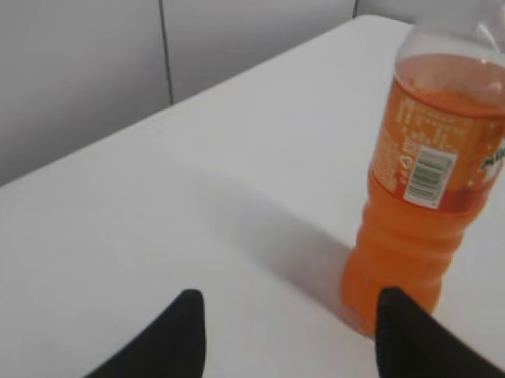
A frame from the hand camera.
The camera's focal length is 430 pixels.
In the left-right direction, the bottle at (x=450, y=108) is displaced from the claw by 6.7 cm to the right.
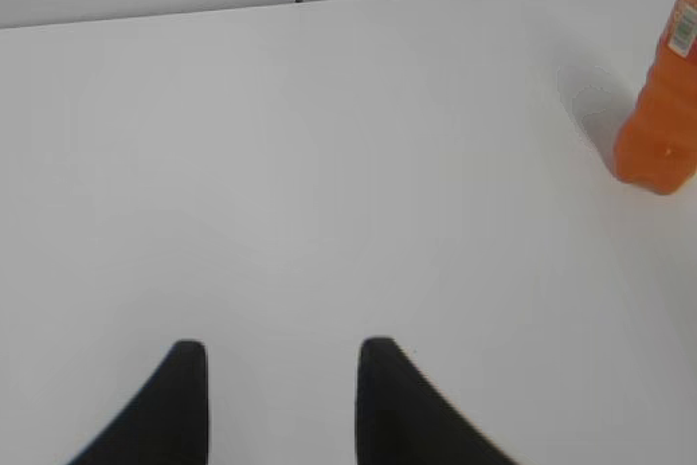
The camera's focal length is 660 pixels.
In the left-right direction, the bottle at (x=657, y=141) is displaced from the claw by 26.9 cm to the right.
